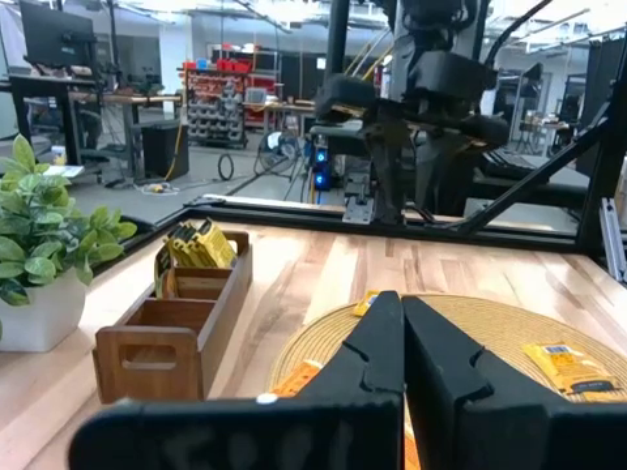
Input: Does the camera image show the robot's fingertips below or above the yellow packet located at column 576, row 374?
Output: above
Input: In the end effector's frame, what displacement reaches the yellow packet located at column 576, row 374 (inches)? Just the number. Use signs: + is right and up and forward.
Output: +5.7, -5.7, +6.4
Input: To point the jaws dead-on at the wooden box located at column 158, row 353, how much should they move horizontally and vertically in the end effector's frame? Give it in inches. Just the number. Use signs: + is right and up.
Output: -6.7, -5.3
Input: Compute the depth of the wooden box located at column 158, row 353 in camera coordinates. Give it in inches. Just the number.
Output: 12.6
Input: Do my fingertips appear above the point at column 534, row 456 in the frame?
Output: yes
